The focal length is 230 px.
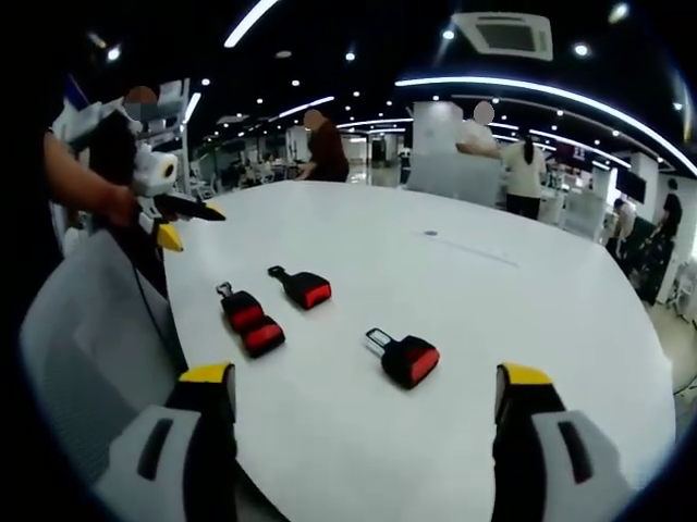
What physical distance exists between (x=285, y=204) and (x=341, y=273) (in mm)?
668

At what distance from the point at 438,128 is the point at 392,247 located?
523.3cm

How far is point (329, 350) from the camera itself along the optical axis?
10.17 inches

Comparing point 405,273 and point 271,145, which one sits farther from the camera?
point 271,145

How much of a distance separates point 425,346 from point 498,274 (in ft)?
0.974

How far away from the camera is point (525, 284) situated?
373 millimetres

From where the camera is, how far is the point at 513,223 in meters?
0.756

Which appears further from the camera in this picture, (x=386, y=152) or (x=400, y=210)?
(x=386, y=152)

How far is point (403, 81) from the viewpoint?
365.9 centimetres

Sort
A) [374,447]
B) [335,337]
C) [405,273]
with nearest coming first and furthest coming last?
[374,447]
[335,337]
[405,273]

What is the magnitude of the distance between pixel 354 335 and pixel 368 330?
2.1 centimetres

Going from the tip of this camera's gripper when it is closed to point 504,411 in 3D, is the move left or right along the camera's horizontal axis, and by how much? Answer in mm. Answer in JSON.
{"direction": "right", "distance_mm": 43}

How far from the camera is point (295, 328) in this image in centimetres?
29.0

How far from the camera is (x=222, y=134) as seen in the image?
4.783 metres

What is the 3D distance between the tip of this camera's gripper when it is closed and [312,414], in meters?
0.108

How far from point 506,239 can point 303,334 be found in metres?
0.635

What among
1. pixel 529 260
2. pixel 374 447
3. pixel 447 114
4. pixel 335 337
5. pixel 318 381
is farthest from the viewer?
pixel 447 114

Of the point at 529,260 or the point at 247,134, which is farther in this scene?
the point at 247,134

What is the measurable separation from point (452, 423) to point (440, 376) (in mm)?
59

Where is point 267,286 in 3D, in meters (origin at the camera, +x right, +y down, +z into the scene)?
(-0.156, 0.035, 0.381)

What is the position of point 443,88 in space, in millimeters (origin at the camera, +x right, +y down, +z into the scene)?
(1903, -3875, 3614)

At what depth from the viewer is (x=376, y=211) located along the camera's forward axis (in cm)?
81.8

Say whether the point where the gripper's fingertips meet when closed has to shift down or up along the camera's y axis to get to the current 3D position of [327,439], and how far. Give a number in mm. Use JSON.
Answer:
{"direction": "down", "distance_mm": 91}

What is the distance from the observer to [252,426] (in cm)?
16.2

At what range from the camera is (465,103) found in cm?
398.4

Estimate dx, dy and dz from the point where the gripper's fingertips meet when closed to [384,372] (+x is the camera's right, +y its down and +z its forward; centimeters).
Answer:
(2.7, 5.3, 10.4)

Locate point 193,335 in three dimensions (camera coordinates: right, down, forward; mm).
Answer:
(-237, 101, 262)
